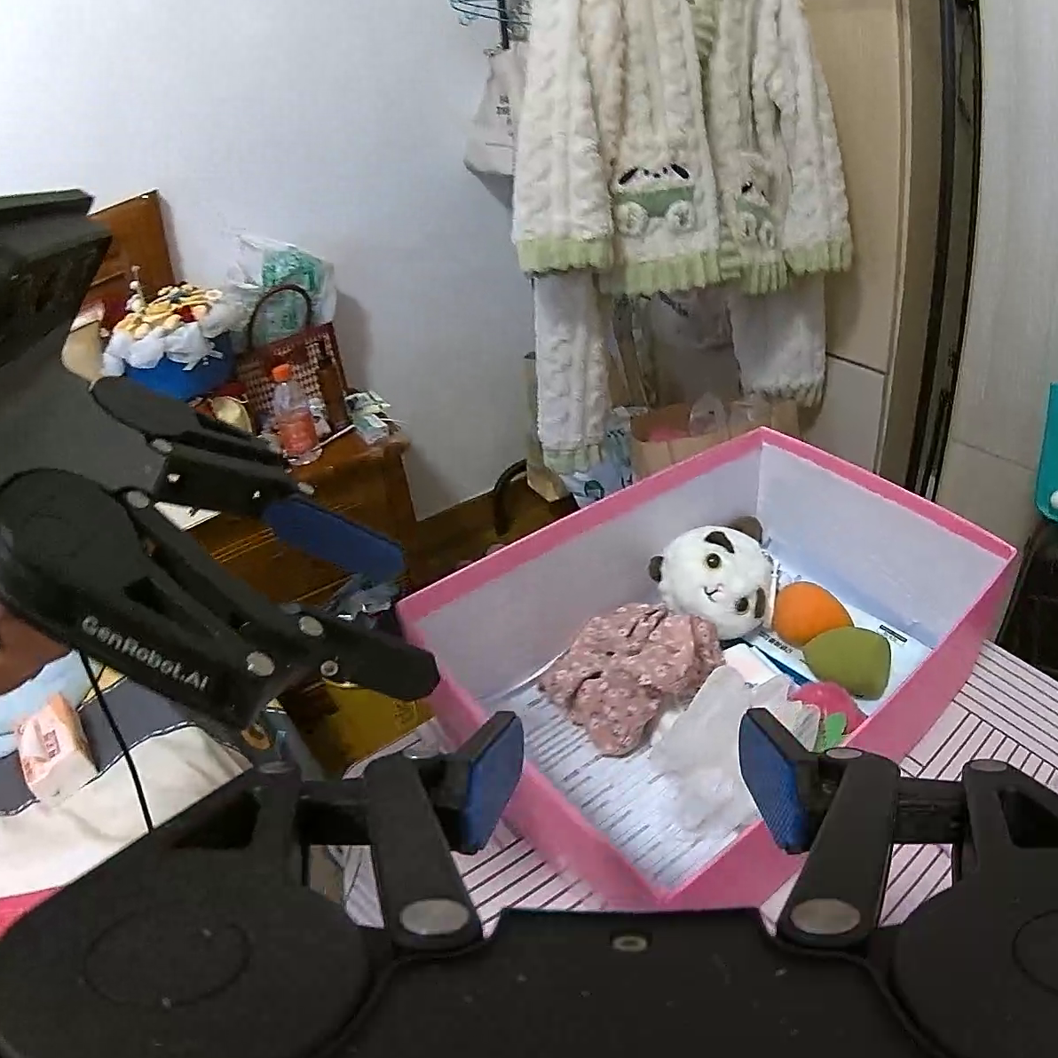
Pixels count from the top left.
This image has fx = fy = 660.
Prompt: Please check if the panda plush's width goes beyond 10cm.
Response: no

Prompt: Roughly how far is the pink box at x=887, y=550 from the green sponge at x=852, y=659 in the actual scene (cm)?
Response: ~8.8cm

